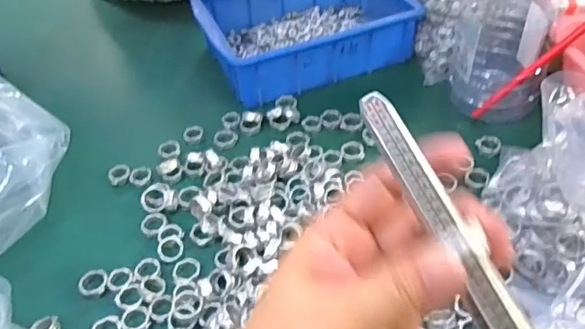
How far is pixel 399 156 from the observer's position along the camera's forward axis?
19.9cm

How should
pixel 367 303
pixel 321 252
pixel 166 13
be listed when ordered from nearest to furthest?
1. pixel 367 303
2. pixel 321 252
3. pixel 166 13

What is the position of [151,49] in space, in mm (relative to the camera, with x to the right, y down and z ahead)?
(-188, -154, 733)

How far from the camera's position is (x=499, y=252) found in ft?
0.68

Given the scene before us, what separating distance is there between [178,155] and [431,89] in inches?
11.70

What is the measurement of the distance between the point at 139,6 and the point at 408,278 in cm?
72.2

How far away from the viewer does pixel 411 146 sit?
19.9cm

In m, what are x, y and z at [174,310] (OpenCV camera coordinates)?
(-0.089, 0.111, 0.426)

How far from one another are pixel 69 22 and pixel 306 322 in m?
0.71

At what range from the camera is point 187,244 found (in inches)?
19.00

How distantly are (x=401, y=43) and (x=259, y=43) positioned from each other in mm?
178

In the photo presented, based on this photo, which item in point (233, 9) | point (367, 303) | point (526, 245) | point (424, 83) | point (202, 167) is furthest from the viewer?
point (233, 9)

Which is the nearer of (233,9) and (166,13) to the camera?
(233,9)

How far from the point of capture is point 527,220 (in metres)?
0.42

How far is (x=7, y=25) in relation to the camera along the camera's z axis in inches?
30.51

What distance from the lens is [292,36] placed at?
26.27 inches

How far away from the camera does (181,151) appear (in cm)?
56.9

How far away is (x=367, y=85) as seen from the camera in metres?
0.64

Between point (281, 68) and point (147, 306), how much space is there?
11.33 inches

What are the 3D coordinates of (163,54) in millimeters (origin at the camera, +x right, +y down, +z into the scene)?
(-171, -146, 728)

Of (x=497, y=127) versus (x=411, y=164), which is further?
(x=497, y=127)

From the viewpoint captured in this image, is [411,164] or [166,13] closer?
[411,164]
